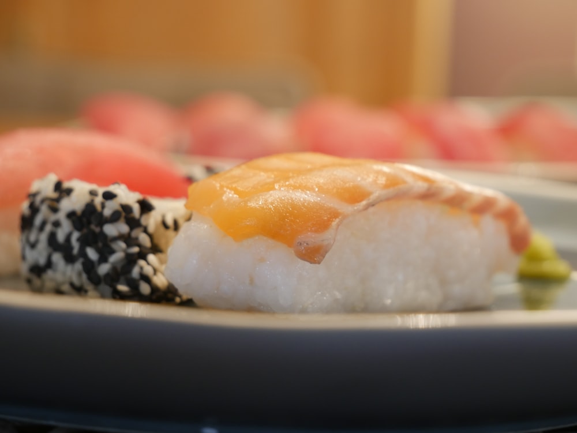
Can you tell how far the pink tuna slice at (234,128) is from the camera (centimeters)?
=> 38.6 cm
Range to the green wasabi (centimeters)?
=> 21.5 cm
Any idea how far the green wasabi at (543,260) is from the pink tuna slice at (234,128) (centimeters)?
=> 18.8 cm
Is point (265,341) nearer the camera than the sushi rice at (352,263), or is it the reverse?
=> point (265,341)
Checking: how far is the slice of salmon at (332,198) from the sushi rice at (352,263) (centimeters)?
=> 1.4 cm
